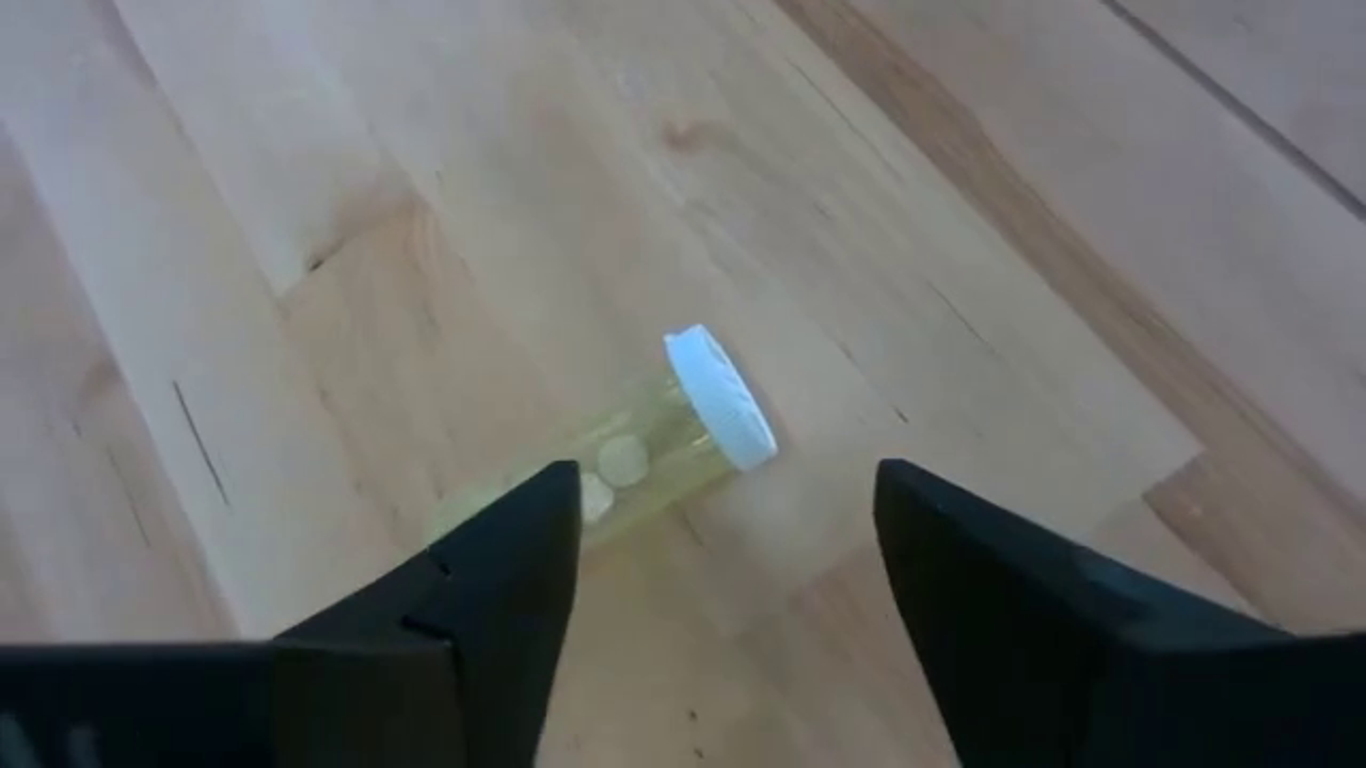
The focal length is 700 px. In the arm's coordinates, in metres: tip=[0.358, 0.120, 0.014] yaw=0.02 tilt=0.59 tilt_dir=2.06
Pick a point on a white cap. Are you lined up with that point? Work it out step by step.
White cap: at (705, 370)
Where the gripper would land: (769, 493)
Error right in the image ≈ -0.008 m
Error up in the image ≈ 0.021 m
Image right, in the arm's axes = (cos(yaw), sin(yaw)) = (cos(0.02), sin(0.02)) = (1.000, 0.020)
Image up, in the arm's axes = (-sin(yaw), cos(yaw)) = (-0.020, 1.000)
Move = error right × image right + error up × image up = -0.008 × (1.000, 0.020) + 0.021 × (-0.020, 1.000) = (-0.008, 0.021) m
New position = tip + move = (0.358, 0.120) + (-0.008, 0.021) = (0.350, 0.141) m
Length of the move = √((-0.008)² + 0.021²) = 0.022 m
Lined up (within 0.02 m)? 0.022 ≥ 0.02, so no
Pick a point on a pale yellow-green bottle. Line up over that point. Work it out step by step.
Pale yellow-green bottle: at (686, 436)
Where the gripper would land: (769, 493)
Error right in the image ≈ -0.016 m
Error up in the image ≈ 0.010 m
Image right, in the arm's axes = (cos(yaw), sin(yaw)) = (cos(0.02), sin(0.02)) = (1.000, 0.020)
Image up, in the arm's axes = (-sin(yaw), cos(yaw)) = (-0.020, 1.000)
Move = error right × image right + error up × image up = -0.016 × (1.000, 0.020) + 0.010 × (-0.020, 1.000) = (-0.016, 0.010) m
New position = tip + move = (0.358, 0.120) + (-0.016, 0.010) = (0.342, 0.130) m
Length of the move = √((-0.016)² + 0.010²) = 0.019 m
Already lined up (within 0.02 m)? 0.019 < 0.02, so yes
